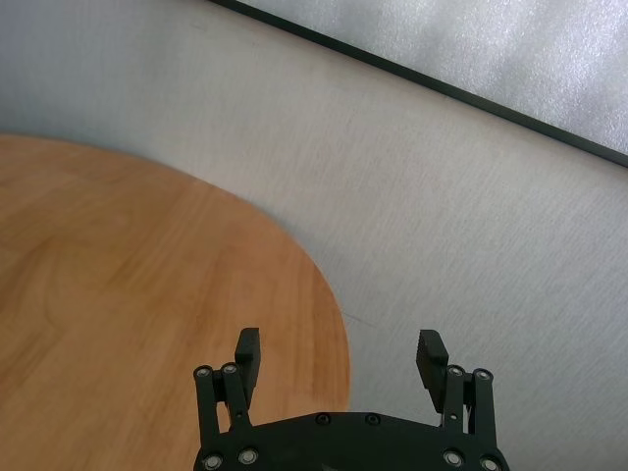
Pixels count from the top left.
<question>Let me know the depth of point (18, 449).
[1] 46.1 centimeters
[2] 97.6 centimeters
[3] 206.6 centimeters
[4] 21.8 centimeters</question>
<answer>4</answer>
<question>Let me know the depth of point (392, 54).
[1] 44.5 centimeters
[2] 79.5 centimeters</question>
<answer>1</answer>
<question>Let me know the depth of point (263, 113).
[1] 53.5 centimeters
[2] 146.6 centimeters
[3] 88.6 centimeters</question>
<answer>1</answer>
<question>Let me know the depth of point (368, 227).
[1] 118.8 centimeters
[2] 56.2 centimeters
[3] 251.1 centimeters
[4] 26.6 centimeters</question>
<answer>2</answer>
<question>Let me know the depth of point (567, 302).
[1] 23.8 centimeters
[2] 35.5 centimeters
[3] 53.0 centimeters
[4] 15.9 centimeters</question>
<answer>3</answer>
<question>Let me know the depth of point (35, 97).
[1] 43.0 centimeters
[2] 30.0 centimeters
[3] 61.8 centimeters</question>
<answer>3</answer>
